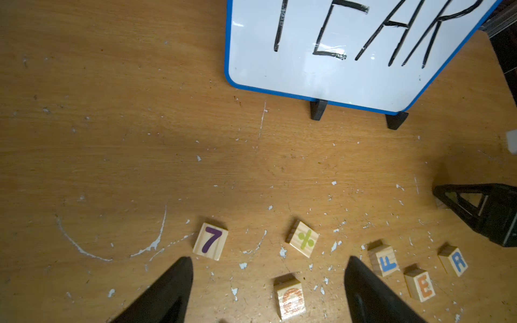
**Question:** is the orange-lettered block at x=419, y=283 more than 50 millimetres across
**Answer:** No

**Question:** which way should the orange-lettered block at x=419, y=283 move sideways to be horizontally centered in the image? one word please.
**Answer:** Left

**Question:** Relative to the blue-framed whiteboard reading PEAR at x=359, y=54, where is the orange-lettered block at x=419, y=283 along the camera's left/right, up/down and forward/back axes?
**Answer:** 94 millimetres right, then 287 millimetres down, then 20 millimetres forward

